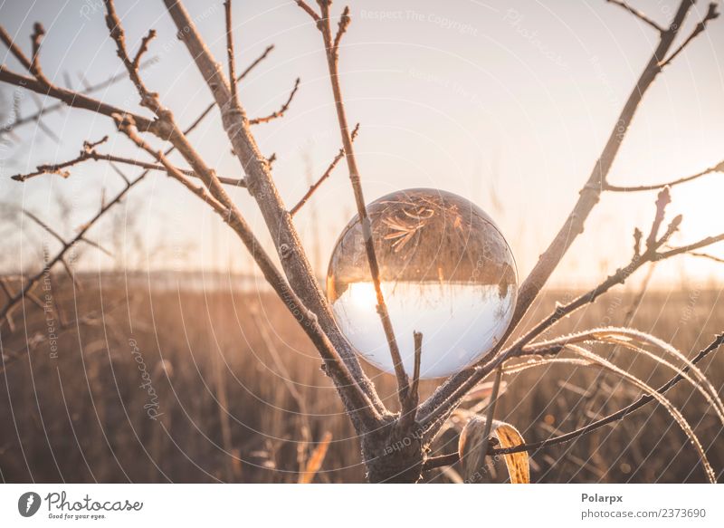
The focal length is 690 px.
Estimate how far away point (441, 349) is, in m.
0.292
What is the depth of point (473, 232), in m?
0.294
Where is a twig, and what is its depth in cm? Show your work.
Pixel: (110, 158)
Opposite edges: (13, 176), (244, 181)
Span in the image = √((244 − 13)² + (181 − 176)²) = 231 px
Actual span ≈ 9.4 cm
Depth = focal length × actual span / span in the image = 690 × 9.4 / 231 = 28.1 cm
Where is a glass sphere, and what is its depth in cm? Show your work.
Pixel: (424, 281)
Opposite edges: (330, 263), (515, 299)
Span in the image = √((515 − 330)² + (299 − 263)²) = 188 px
Actual span ≈ 8.0 cm
Depth = focal length × actual span / span in the image = 690 × 8.0 / 188 = 29.4 cm
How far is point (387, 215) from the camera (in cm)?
29.6
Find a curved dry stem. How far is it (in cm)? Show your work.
Pixel: (657, 397)
Opposite edges: (566, 344), (715, 475)
Span in the image = √((715 − 566)² + (475 − 344)²) = 198 px
Actual span ≈ 8.8 cm
Depth = focal length × actual span / span in the image = 690 × 8.8 / 198 = 30.7 cm
